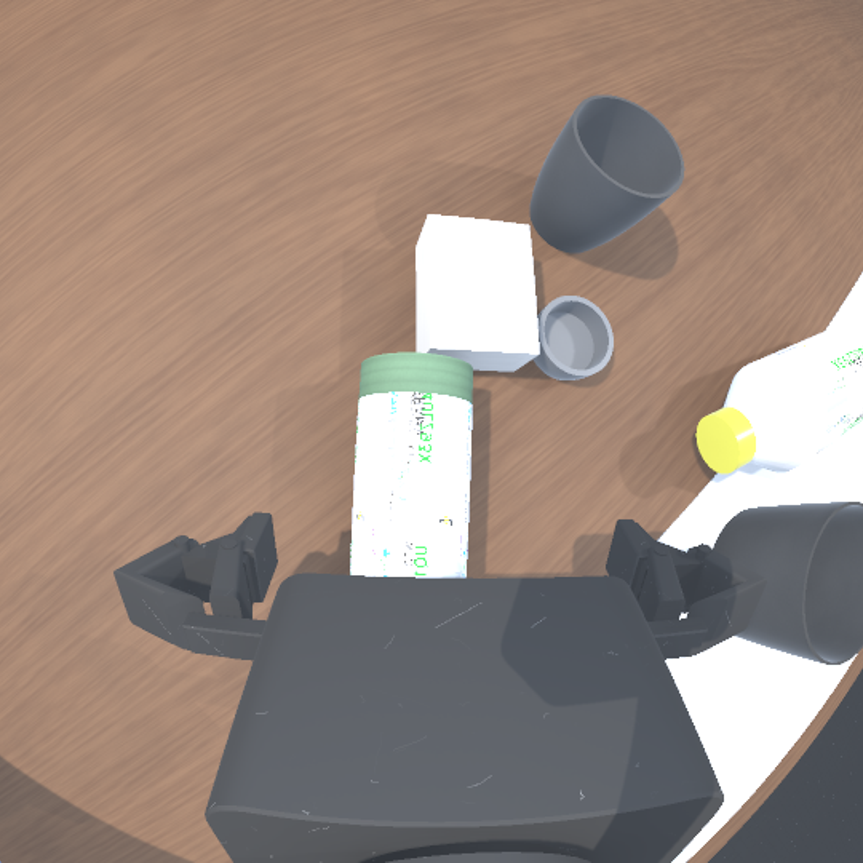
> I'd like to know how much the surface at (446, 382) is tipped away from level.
21 degrees
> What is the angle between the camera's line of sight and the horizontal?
77 degrees
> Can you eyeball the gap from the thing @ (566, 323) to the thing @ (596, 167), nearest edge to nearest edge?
29 millimeters
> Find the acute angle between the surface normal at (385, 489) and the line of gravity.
33 degrees
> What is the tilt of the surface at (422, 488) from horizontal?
1 degree
